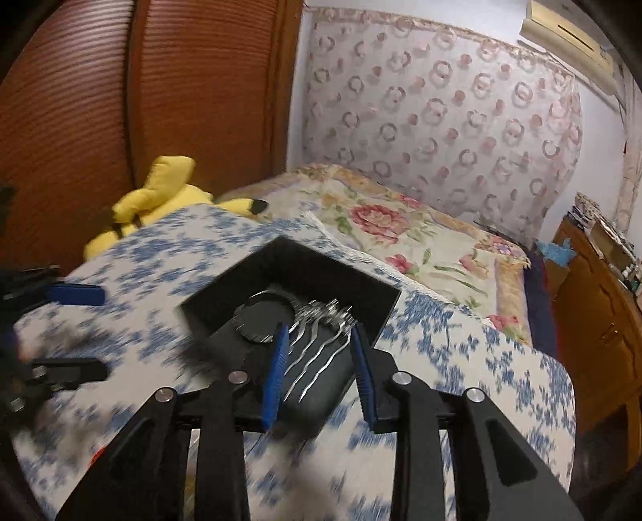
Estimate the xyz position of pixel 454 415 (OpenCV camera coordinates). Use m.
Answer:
(0.044, 0.047, 0.061)

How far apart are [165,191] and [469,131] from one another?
74.50 inches

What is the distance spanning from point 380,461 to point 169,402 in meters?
0.155

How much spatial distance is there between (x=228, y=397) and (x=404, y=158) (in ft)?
6.636

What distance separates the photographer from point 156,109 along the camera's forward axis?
1.809ft

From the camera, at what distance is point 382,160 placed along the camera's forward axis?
1820mm

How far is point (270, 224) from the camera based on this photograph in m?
0.695

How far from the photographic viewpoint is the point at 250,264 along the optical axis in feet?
0.715

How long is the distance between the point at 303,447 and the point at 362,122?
2083mm

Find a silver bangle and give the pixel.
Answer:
(261, 321)

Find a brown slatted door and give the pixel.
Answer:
(120, 100)

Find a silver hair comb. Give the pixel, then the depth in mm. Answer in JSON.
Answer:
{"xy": [317, 312], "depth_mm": 234}

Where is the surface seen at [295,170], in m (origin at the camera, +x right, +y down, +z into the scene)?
(-0.133, -0.542, 1.263)

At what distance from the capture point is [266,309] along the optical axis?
0.784 ft

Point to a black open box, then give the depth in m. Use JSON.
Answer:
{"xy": [225, 289], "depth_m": 0.198}

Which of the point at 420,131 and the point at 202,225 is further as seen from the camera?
the point at 420,131

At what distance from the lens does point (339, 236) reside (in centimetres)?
87.2

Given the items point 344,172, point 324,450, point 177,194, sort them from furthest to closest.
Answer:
point 344,172 → point 177,194 → point 324,450

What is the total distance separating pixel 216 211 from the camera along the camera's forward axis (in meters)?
0.382

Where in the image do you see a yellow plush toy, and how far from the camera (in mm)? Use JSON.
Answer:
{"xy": [157, 196], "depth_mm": 496}

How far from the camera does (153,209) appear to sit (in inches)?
20.14

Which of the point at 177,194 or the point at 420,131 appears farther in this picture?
the point at 420,131
